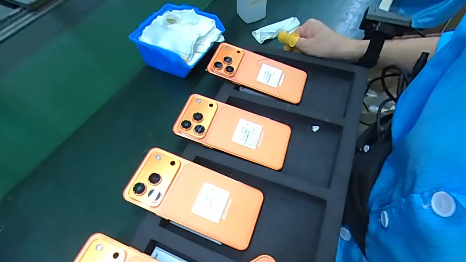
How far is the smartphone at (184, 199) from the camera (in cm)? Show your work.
Opposite edges: (134, 172), (255, 224)
True size across the view ~ 16.7 cm
Apparent size = sqrt((255 - 134)**2 + (224 - 172)**2) = 132 px
Focal length ~ 250 px
Depth = focal length * true size / apparent size = 250 * 16.7 / 132 = 31.6 cm
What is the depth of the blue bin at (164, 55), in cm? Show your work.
Opposite edges: (196, 7), (148, 66)
True size across the view ~ 14.4 cm
Apparent size = sqrt((196 - 148)**2 + (66 - 7)**2) = 76 px
Depth = focal length * true size / apparent size = 250 * 14.4 / 76 = 47.4 cm
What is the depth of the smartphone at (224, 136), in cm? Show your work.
Opposite edges: (179, 113), (287, 149)
True size across the view ~ 16.6 cm
Apparent size = sqrt((287 - 179)**2 + (149 - 113)**2) = 114 px
Depth = focal length * true size / apparent size = 250 * 16.6 / 114 = 36.4 cm
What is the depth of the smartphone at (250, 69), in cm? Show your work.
Opposite edges: (212, 56), (304, 89)
True size across the view ~ 16.9 cm
Apparent size = sqrt((304 - 212)**2 + (89 - 56)**2) = 98 px
Depth = focal length * true size / apparent size = 250 * 16.9 / 98 = 43.1 cm
